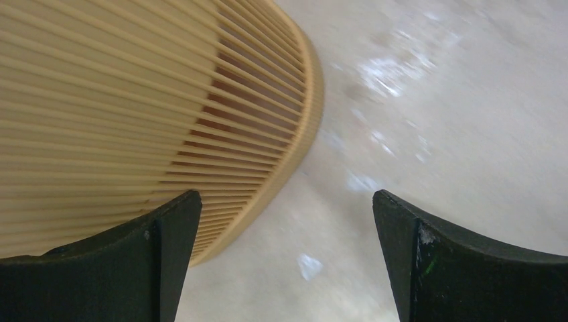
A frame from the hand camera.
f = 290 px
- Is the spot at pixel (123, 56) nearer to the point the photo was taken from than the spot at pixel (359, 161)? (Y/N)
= Y
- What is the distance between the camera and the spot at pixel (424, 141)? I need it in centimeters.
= 17.6
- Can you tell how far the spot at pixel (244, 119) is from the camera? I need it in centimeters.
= 14.3
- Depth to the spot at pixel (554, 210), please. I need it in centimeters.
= 14.9
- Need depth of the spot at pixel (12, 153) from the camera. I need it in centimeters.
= 8.5
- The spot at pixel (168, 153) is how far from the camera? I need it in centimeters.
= 12.0
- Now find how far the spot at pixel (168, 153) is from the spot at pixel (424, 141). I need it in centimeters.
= 14.4
